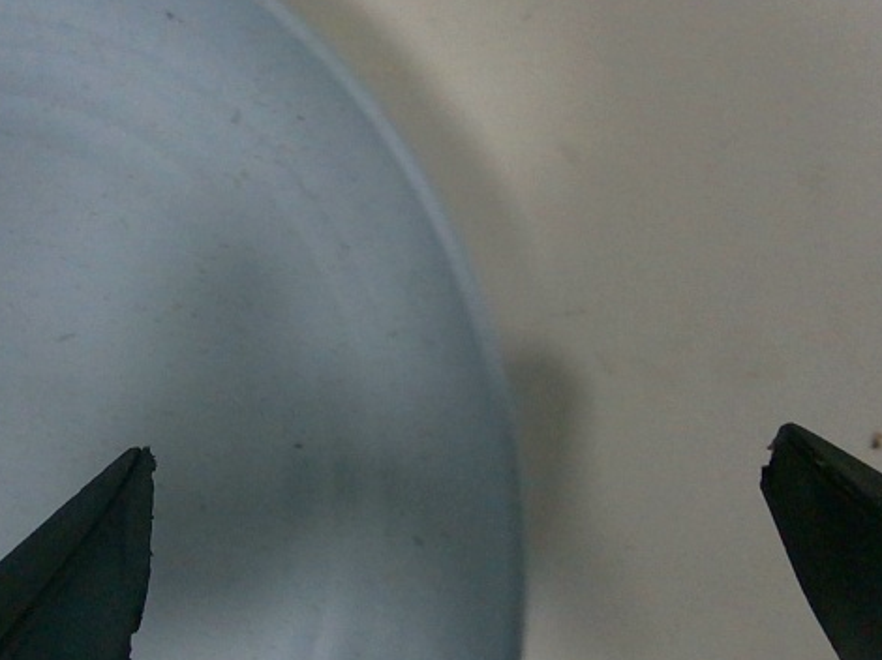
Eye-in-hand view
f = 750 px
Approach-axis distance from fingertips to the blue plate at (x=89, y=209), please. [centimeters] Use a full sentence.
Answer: Moving straight along its axis, the tool tip reaches the level of the blue plate after 5.5 cm.
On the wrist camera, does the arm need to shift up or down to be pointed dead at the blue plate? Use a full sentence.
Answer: To line up on the blue plate, the camera view shows the gripper should go up.
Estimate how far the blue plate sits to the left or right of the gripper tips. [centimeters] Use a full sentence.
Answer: The side offset from the fingertips to the blue plate works out to 6.1 cm to the left.
